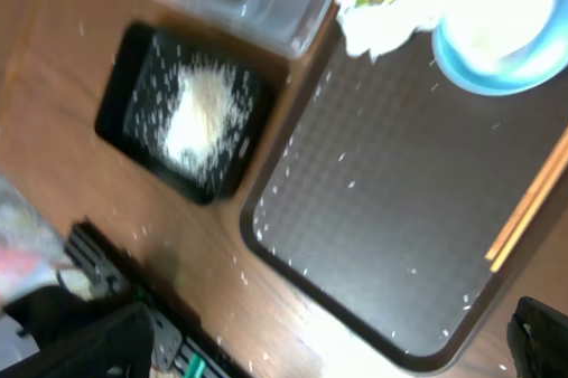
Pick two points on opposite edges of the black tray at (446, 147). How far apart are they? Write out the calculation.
Physical span ≈ 25.8 cm
Edges: (335, 47), (530, 182)
Apparent span = √((530 − 335)² + (182 − 47)²) = 237 px
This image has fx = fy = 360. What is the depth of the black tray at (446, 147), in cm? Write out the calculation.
Depth = focal length × physical span / apparent span = 360 × 25.8 / 237 = 39.2 cm
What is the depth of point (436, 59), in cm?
37.7
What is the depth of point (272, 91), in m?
0.463
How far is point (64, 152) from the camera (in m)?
0.652
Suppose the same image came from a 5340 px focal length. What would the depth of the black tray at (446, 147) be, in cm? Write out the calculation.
Depth = focal length × physical span / apparent span = 5340 × 25.8 / 237 = 581.3 cm
